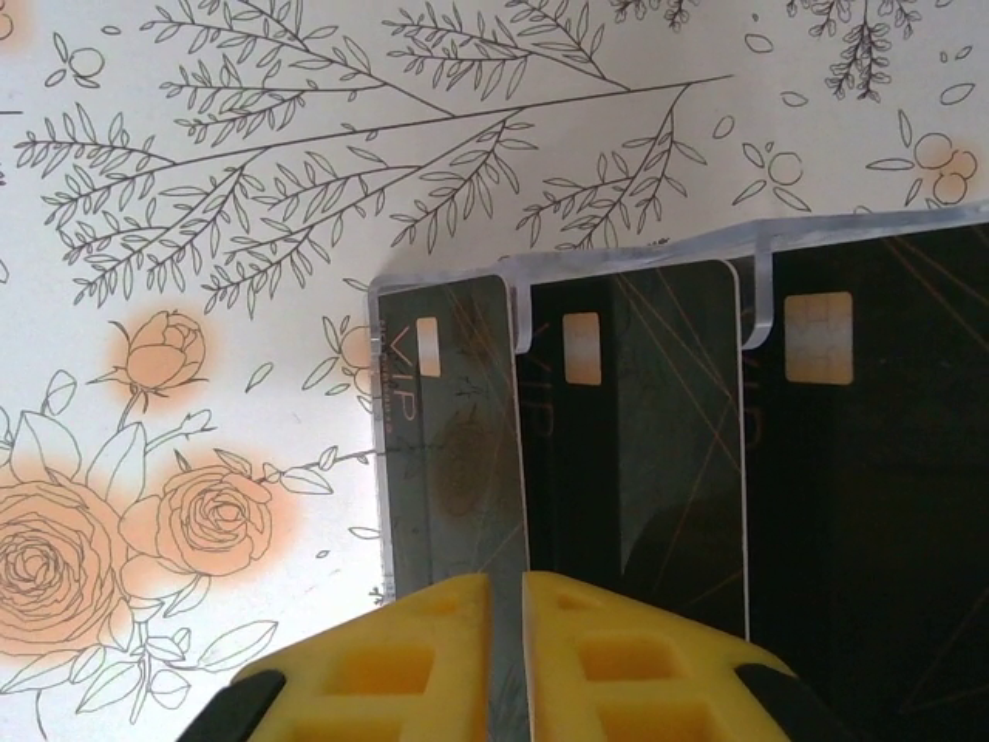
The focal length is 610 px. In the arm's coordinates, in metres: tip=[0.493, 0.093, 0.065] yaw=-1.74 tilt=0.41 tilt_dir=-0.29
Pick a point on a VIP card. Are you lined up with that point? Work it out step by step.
VIP card: pixel (448, 449)
Where the gripper would land: (493, 514)
Error right in the picture ≈ -0.009 m
Error up in the picture ≈ 0.019 m
Picture right, in the arm's axes = (cos(yaw), sin(yaw)) = (cos(-1.74), sin(-1.74)) = (-0.168, -0.986)
Picture up, in the arm's axes = (-sin(yaw), cos(yaw)) = (0.986, -0.168)
Move = error right × picture right + error up × picture up = -0.009 × (-0.168, -0.986) + 0.019 × (0.986, -0.168) = (0.020, 0.006) m
Target = tip + move = (0.493, 0.093) + (0.020, 0.006) = (0.513, 0.099) m
Length of the move = √(0.020² + 0.006²) = 0.021 m
Lined up (within 0.02 m)? 0.021 ≥ 0.02, so no
